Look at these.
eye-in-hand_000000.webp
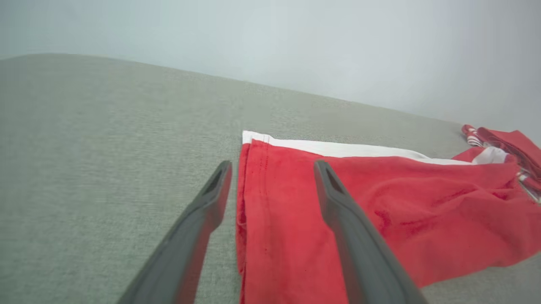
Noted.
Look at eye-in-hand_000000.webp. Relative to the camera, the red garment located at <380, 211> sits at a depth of 17.2 cm.
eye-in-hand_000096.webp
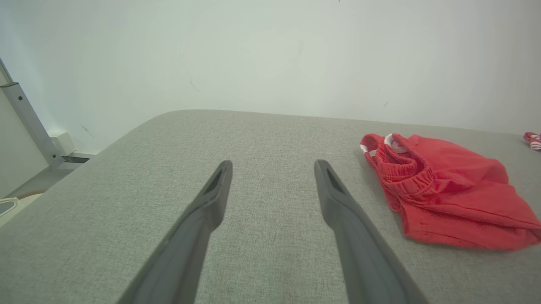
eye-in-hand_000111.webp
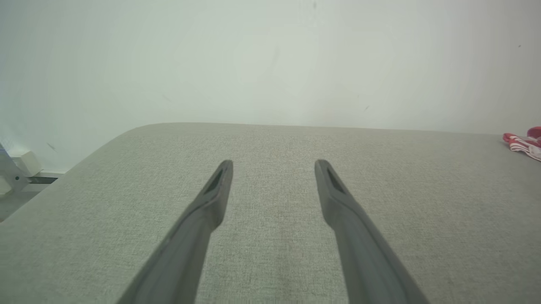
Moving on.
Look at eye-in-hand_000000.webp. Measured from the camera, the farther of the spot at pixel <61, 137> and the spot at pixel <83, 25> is the spot at pixel <83, 25>.
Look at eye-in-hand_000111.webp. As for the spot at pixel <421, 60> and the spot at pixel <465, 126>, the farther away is the spot at pixel <465, 126>.
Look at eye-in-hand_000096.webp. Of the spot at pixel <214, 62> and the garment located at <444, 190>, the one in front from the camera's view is the garment located at <444, 190>.
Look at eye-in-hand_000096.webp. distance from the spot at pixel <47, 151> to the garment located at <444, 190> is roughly 114.7 cm
